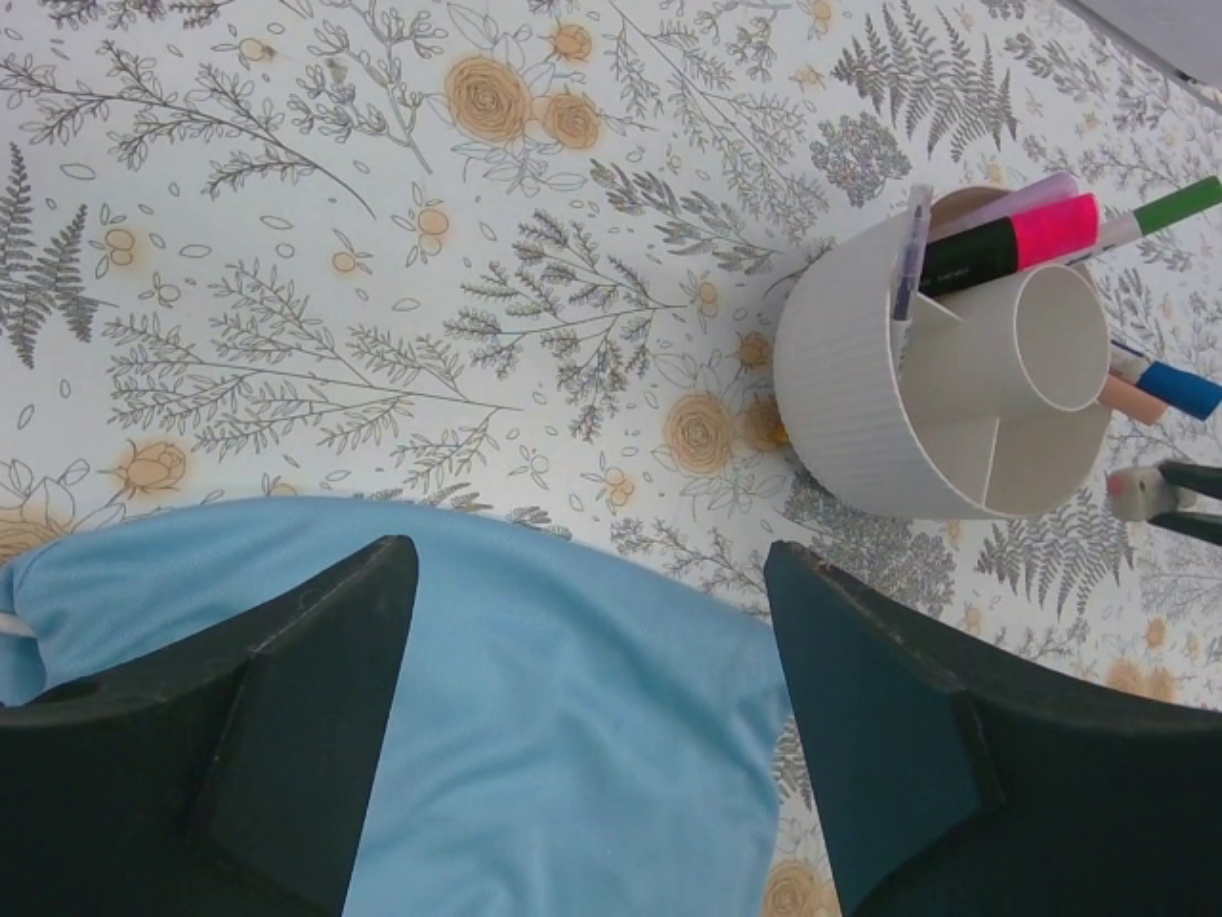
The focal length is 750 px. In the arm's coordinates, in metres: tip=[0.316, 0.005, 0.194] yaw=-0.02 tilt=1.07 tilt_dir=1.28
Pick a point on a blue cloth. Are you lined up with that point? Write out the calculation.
Blue cloth: at (587, 717)
Going straight down, the gripper lands at: (406, 558)
Offset right in the picture ≈ 0.074 m
Offset up in the picture ≈ -0.066 m
Picture right, in the arm's axes = (cos(yaw), sin(yaw)) = (cos(-0.02), sin(-0.02)) = (1.000, -0.020)
Picture up, in the arm's axes = (-sin(yaw), cos(yaw)) = (0.020, 1.000)
Move = offset right × picture right + offset up × picture up = 0.074 × (1.000, -0.020) + (-0.066) × (0.020, 1.000) = (0.073, -0.067) m
Target = tip + move = (0.316, 0.005) + (0.073, -0.067) = (0.389, -0.062) m
Length of the move = √(0.073² + (-0.067)²) = 0.099 m
Lined up (within 0.02 m)? 0.099 ≥ 0.02, so no
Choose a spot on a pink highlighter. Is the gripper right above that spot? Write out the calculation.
Pink highlighter: at (1016, 243)
Going straight down, the gripper lands at: (406, 558)
Offset right in the picture ≈ 0.225 m
Offset up in the picture ≈ 0.133 m
Picture right, in the arm's axes = (cos(yaw), sin(yaw)) = (cos(-0.02), sin(-0.02)) = (1.000, -0.020)
Picture up, in the arm's axes = (-sin(yaw), cos(yaw)) = (0.020, 1.000)
Move = offset right × picture right + offset up × picture up = 0.225 × (1.000, -0.020) + 0.133 × (0.020, 1.000) = (0.228, 0.129) m
Target = tip + move = (0.316, 0.005) + (0.228, 0.129) = (0.544, 0.134) m
Length of the move = √(0.228² + 0.129²) = 0.262 m
Lined up (within 0.02 m)? 0.262 ≥ 0.02, so no
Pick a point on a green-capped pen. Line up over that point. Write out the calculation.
Green-capped pen: at (1148, 220)
Going straight down, the gripper lands at: (406, 558)
Offset right in the picture ≈ 0.289 m
Offset up in the picture ≈ 0.149 m
Picture right, in the arm's axes = (cos(yaw), sin(yaw)) = (cos(-0.02), sin(-0.02)) = (1.000, -0.020)
Picture up, in the arm's axes = (-sin(yaw), cos(yaw)) = (0.020, 1.000)
Move = offset right × picture right + offset up × picture up = 0.289 × (1.000, -0.020) + 0.149 × (0.020, 1.000) = (0.292, 0.143) m
Target = tip + move = (0.316, 0.005) + (0.292, 0.143) = (0.608, 0.148) m
Length of the move = √(0.292² + 0.143²) = 0.325 m
Lined up before moving (within 0.02 m)? 0.325 ≥ 0.02, so no
